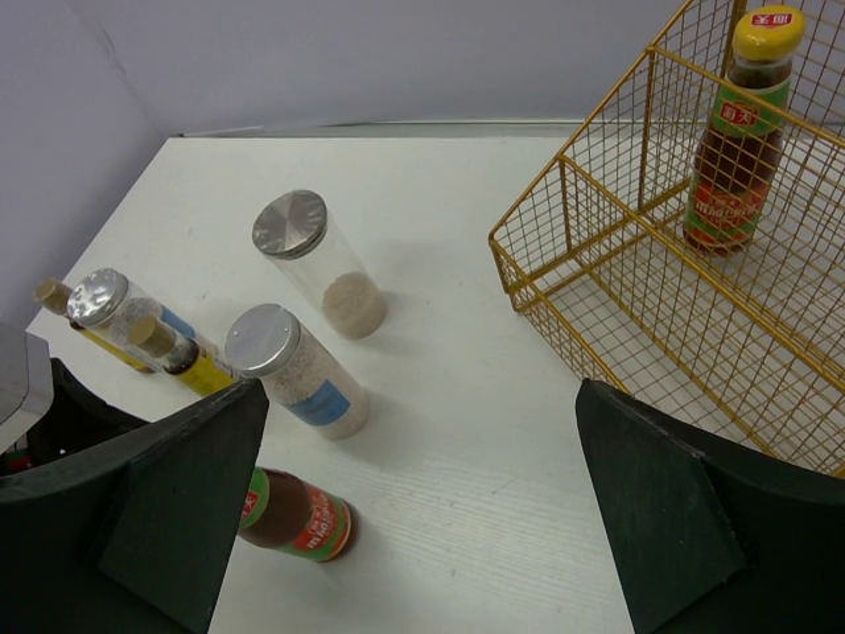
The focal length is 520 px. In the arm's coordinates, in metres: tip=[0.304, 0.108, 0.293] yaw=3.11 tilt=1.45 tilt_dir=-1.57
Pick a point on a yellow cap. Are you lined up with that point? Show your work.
Yellow cap: at (770, 32)
Going straight down, the gripper lands at: (540, 554)
Error right in the image: about 0.176 m
Error up in the image: about 0.213 m
Image right, in the arm's axes = (cos(yaw), sin(yaw)) = (cos(3.11), sin(3.11)) = (-1.000, 0.032)
Image up, in the arm's axes = (-sin(yaw), cos(yaw)) = (-0.032, -1.000)
Move = error right * image right + error up * image up = 0.176 * (-1.000, 0.032) + 0.213 * (-0.032, -1.000) = (-0.183, -0.207) m
Goal = tip + move = (0.304, 0.108) + (-0.183, -0.207) = (0.121, -0.099) m
Distance to move = sqrt((-0.183)^2 + (-0.207)^2) = 0.276 m
Lined up (within 0.02 m)? 0.276 >= 0.02, so no
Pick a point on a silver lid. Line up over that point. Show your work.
Silver lid: at (288, 230)
Going straight down, the gripper lands at: (540, 554)
Error right in the image: about -0.157 m
Error up in the image: about 0.229 m
Image right, in the arm's axes = (cos(yaw), sin(yaw)) = (cos(3.11), sin(3.11)) = (-1.000, 0.032)
Image up, in the arm's axes = (-sin(yaw), cos(yaw)) = (-0.032, -1.000)
Move = error right * image right + error up * image up = -0.157 * (-1.000, 0.032) + 0.229 * (-0.032, -1.000) = (0.150, -0.234) m
Goal = tip + move = (0.304, 0.108) + (0.150, -0.234) = (0.454, -0.126) m
Distance to move = sqrt(0.150^2 + (-0.234)^2) = 0.278 m
Already lined up (within 0.02 m)? 0.278 >= 0.02, so no
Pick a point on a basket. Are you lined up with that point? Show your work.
Basket: at (641, 316)
Going straight down, the gripper lands at: (540, 554)
Error right in the image: about 0.108 m
Error up in the image: about 0.178 m
Image right, in the arm's axes = (cos(yaw), sin(yaw)) = (cos(3.11), sin(3.11)) = (-1.000, 0.032)
Image up, in the arm's axes = (-sin(yaw), cos(yaw)) = (-0.032, -1.000)
Move = error right * image right + error up * image up = 0.108 * (-1.000, 0.032) + 0.178 * (-0.032, -1.000) = (-0.114, -0.175) m
Goal = tip + move = (0.304, 0.108) + (-0.114, -0.175) = (0.190, -0.067) m
Distance to move = sqrt((-0.114)^2 + (-0.175)^2) = 0.209 m
Lined up (within 0.02 m)? 0.209 >= 0.02, so no
